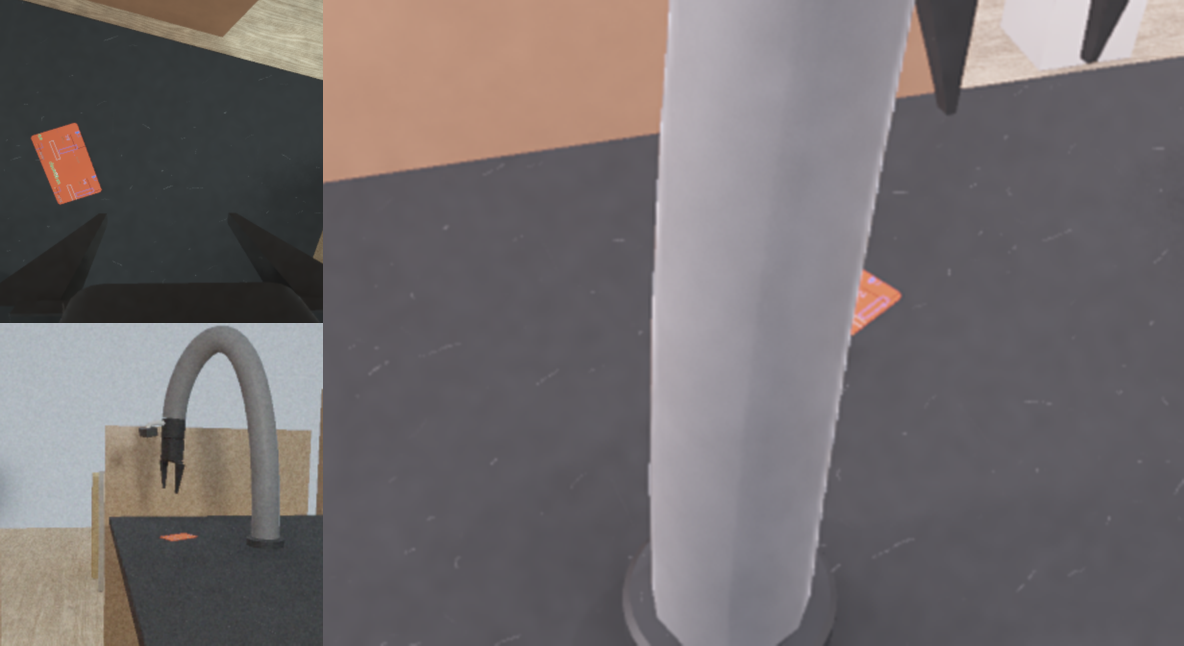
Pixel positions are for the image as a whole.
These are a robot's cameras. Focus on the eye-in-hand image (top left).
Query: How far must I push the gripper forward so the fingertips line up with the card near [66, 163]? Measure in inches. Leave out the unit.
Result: 4.0
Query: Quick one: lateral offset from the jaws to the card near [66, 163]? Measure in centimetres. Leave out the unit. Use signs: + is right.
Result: -11.2
